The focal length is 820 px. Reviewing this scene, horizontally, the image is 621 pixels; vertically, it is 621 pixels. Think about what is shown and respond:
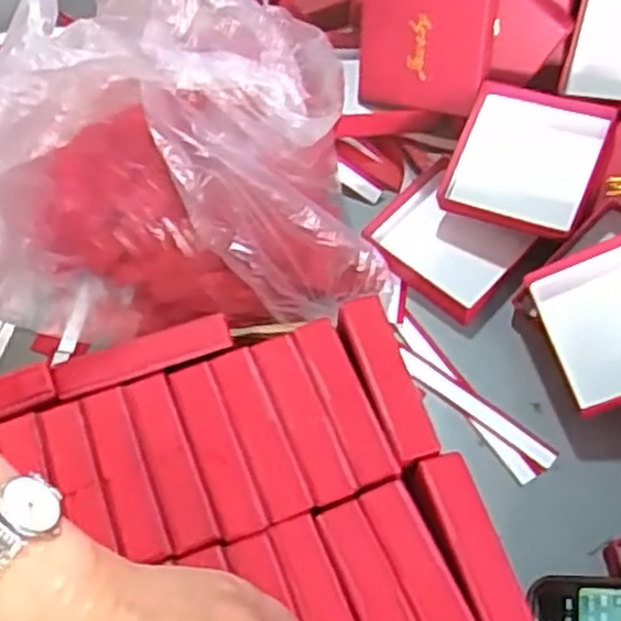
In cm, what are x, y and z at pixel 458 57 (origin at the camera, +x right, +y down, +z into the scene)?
(10.4, -17.7, 57.5)

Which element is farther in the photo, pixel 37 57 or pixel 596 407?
pixel 596 407

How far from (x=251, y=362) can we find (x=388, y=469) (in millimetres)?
88

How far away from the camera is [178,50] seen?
0.37 m

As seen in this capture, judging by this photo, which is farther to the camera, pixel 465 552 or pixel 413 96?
pixel 413 96

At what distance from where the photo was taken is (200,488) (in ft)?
1.25

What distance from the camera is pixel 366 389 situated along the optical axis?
402mm

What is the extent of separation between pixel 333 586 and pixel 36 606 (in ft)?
0.42

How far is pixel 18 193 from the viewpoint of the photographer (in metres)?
0.42

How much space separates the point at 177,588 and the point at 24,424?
138 mm

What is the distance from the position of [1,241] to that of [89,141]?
7.1cm

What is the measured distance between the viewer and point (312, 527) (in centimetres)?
37.0

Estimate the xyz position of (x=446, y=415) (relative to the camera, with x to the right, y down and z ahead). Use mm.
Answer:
(84, 65, 503)

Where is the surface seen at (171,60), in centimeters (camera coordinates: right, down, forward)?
(-6.2, -11.2, 36.9)

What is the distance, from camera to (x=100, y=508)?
0.38 metres

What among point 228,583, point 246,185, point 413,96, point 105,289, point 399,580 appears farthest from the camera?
point 413,96

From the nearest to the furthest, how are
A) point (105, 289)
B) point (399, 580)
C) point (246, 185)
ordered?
point (399, 580)
point (246, 185)
point (105, 289)

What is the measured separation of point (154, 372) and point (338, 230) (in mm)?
138

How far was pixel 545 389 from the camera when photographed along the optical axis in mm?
513

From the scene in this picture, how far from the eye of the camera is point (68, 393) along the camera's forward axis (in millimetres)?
409

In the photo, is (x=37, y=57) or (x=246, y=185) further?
(x=246, y=185)

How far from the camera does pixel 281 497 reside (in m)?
0.38

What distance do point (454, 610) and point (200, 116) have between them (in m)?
0.27
